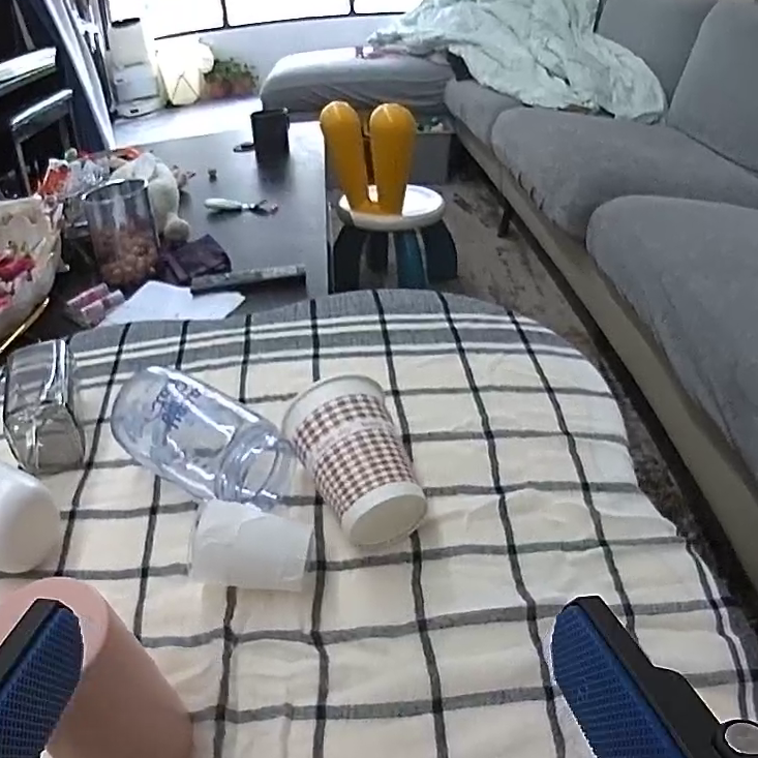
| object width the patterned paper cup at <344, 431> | 5.9 cm |
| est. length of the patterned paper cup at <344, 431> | 11.0 cm |
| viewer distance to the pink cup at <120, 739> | 24.5 cm |
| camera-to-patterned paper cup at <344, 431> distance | 38.5 cm |
